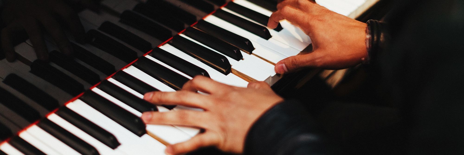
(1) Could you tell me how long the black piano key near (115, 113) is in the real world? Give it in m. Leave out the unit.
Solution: 0.082
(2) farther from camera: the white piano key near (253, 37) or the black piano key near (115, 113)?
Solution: white piano key
